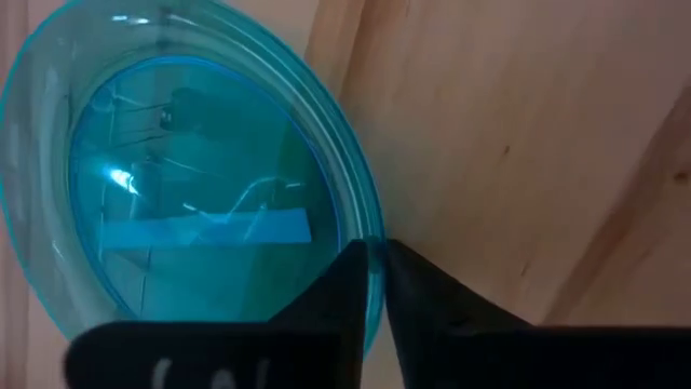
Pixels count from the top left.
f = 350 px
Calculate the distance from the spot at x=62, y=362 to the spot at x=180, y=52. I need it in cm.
17.9 cm
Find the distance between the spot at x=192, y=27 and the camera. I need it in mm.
112 mm
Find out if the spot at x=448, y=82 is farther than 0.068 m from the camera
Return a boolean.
true
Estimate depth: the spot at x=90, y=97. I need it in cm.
13.2 cm
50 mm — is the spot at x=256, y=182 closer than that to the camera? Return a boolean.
false
